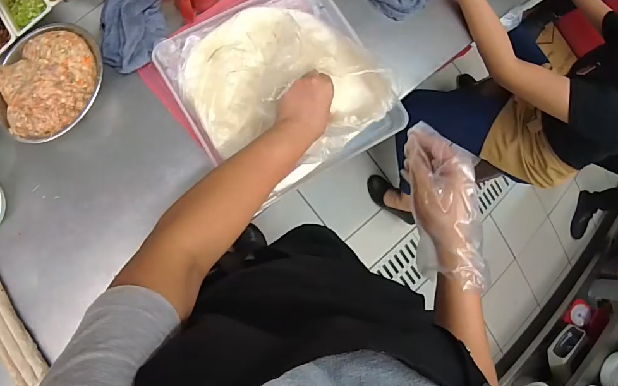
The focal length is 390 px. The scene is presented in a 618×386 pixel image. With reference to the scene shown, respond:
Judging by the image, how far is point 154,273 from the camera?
0.923ft

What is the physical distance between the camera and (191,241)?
31.7 cm

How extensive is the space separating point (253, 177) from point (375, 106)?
27.3cm

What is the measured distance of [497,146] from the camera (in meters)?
0.984

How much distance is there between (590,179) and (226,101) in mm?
2046

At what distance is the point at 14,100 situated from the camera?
41.8cm

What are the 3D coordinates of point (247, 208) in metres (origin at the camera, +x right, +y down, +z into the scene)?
(-0.062, 0.016, 0.394)

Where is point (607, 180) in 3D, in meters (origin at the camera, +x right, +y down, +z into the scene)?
(1.656, -0.092, 1.678)

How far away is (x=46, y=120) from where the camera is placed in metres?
0.466

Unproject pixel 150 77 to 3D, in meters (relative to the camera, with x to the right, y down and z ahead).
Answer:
(-0.246, -0.185, 0.557)

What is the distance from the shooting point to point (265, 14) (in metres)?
0.566

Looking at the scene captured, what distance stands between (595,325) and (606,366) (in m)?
0.215

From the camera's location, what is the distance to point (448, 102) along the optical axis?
1609 millimetres

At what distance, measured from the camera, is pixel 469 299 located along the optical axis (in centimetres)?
38.1

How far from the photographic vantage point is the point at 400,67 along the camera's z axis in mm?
657
